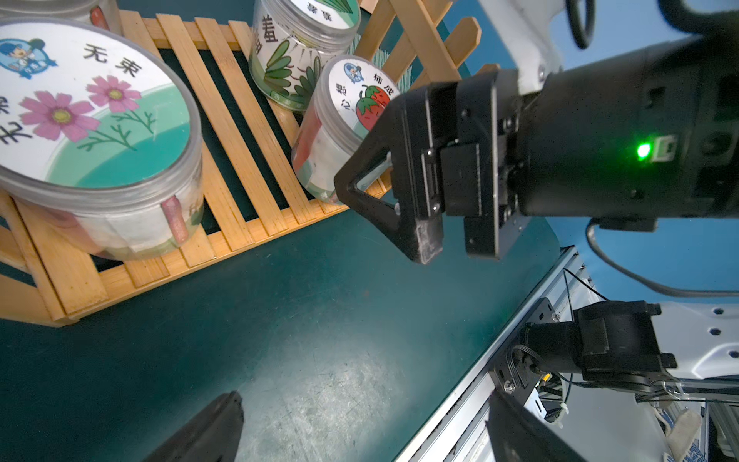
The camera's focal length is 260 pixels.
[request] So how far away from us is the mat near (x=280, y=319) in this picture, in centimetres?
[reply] 22.5 cm
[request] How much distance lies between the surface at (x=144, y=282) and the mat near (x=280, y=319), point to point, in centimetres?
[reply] 9.7 cm
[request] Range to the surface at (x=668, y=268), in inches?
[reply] 18.6 in
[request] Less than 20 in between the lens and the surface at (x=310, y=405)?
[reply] yes
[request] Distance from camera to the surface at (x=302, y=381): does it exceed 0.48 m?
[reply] no
